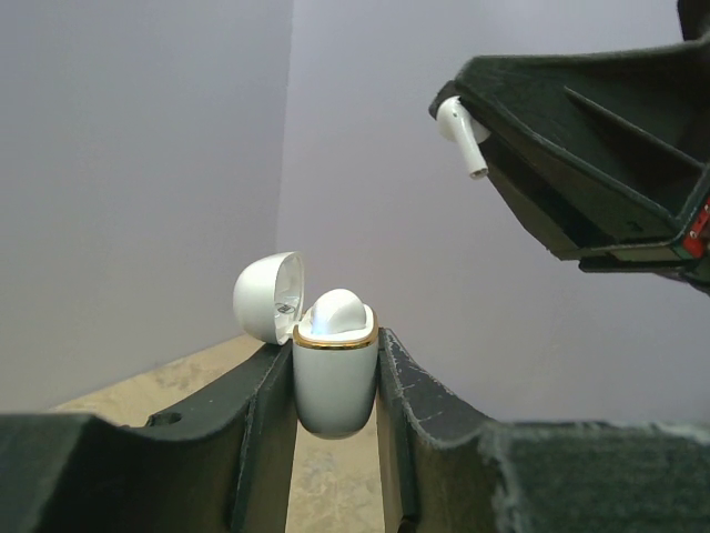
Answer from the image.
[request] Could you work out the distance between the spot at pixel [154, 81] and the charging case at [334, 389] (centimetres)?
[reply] 66.0 cm
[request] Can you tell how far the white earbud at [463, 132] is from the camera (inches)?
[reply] 5.4 in
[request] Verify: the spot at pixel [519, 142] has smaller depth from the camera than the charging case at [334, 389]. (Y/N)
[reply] N
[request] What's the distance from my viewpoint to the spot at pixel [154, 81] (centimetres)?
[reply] 61.7 cm
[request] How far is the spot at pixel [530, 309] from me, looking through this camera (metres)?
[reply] 0.657 m
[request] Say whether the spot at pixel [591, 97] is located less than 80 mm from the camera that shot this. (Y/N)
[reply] N
